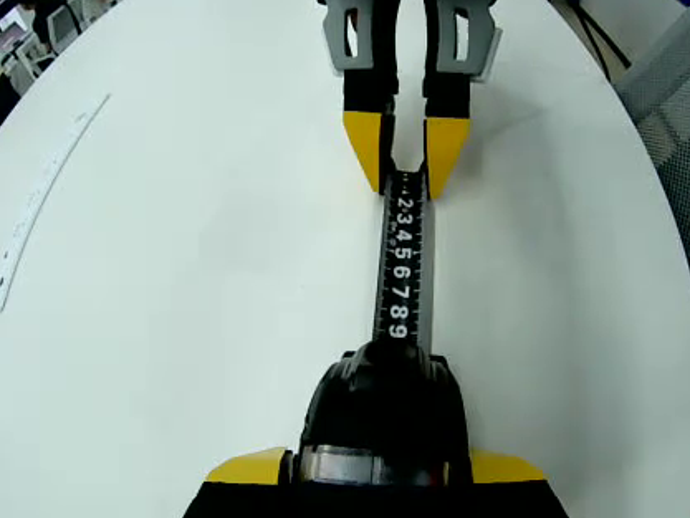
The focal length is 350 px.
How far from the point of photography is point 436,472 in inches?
2.79

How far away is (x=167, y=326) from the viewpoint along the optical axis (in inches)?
7.45

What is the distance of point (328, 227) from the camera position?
0.200 meters

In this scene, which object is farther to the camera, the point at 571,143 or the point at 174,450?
the point at 571,143

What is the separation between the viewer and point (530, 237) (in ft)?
0.582

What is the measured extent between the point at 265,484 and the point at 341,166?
18.7 centimetres

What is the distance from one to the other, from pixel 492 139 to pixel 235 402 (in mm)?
225

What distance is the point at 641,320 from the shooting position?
143 mm

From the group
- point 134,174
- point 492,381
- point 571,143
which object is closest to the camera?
point 492,381

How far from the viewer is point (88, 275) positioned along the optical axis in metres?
0.222

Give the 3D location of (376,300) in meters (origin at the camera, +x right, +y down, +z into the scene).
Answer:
(0.015, 0.020, 0.172)

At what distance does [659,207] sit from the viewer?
171 millimetres

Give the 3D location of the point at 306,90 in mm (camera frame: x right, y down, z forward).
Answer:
(-35, -139, 266)

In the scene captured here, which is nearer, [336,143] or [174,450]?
[174,450]

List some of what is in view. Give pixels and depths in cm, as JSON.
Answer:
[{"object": "blade", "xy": [401, 267], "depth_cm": 17.4}, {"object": "black tape measure case", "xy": [378, 457], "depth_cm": 7.3}]

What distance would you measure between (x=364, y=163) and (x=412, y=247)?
53 mm

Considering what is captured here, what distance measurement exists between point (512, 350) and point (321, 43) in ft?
1.049

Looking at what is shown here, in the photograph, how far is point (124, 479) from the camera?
15.0 centimetres
